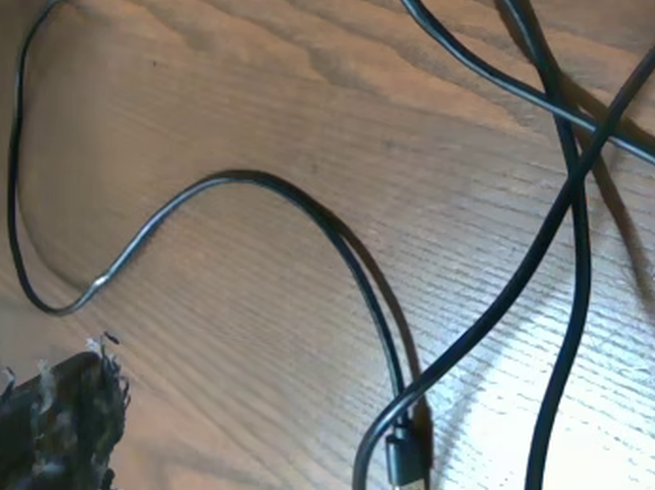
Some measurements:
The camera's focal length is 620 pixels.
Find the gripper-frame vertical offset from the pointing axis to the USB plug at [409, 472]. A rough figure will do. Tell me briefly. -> It's 5 inches down.
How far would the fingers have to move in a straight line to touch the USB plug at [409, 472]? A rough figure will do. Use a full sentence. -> The USB plug at [409, 472] lies roughly 6 inches from the fingertips.
